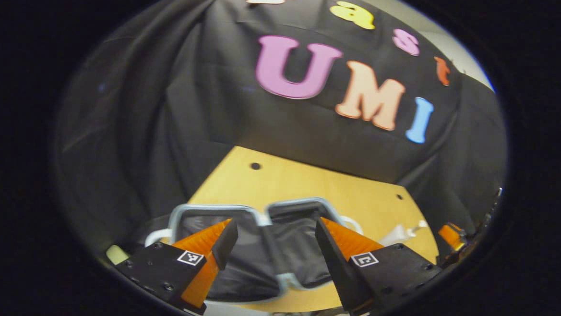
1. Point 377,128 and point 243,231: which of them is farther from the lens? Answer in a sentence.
Of the pair point 377,128 and point 243,231, the one farther out is point 377,128.
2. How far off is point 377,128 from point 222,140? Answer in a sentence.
A straight line from point 222,140 to point 377,128 would be 765 millimeters long.
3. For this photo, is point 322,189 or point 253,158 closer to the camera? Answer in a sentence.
Between point 322,189 and point 253,158, the one closer to the camera is point 322,189.
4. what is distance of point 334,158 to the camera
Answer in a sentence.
Seen from the camera, point 334,158 lies at a depth of 723 millimeters.
